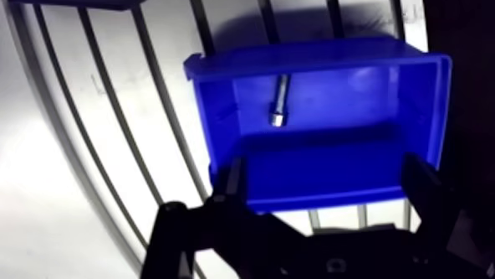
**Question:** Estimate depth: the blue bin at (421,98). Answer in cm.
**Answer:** approx. 20.6 cm

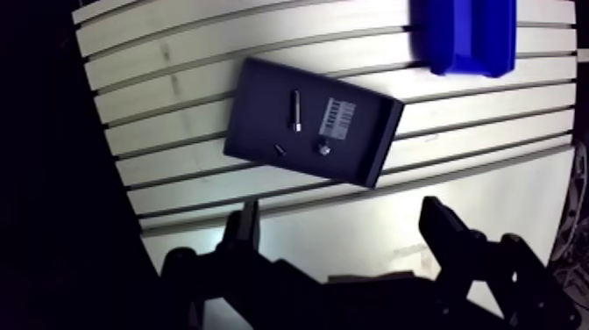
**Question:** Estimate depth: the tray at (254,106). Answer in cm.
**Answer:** approx. 42.5 cm

